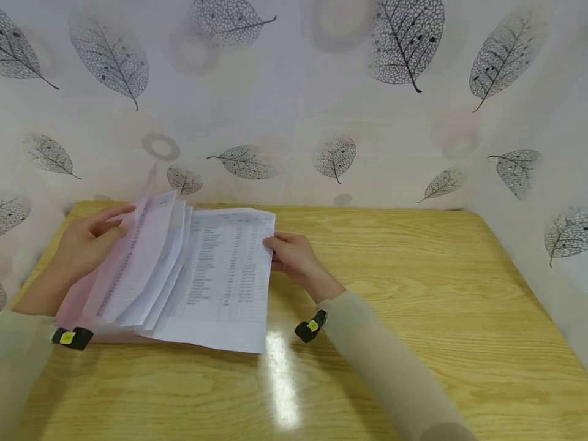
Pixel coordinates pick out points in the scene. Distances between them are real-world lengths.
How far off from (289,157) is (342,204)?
218 millimetres

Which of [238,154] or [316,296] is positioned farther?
[238,154]

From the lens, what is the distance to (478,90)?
51.6 centimetres

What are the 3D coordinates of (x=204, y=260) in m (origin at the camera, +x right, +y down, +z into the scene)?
(-0.171, 0.084, 0.534)

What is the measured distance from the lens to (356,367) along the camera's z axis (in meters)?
0.407

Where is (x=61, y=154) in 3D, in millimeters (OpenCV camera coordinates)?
(-471, -150, 530)

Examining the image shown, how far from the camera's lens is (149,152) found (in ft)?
1.771

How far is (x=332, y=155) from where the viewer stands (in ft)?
1.950

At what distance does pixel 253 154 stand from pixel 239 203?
6.73 inches

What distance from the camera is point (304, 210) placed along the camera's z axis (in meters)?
0.739

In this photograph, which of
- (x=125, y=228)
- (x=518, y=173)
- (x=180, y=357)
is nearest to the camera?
(x=125, y=228)

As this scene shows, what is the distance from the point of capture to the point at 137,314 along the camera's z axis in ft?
1.307

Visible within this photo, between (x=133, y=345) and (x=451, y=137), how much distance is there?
696 millimetres

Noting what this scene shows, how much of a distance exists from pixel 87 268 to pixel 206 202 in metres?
0.362

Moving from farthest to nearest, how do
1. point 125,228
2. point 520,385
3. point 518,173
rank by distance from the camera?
point 518,173 → point 520,385 → point 125,228

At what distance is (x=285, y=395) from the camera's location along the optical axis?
0.439 m

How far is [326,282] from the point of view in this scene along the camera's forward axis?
44.6 cm

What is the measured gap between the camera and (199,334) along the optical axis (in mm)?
436

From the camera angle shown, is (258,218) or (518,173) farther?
(518,173)

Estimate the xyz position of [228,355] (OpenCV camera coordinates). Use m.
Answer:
(-0.108, 0.245, 0.462)

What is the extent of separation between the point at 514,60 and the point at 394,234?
38.2 cm

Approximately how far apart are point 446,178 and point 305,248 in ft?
1.292

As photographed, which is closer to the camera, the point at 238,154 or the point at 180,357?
the point at 180,357
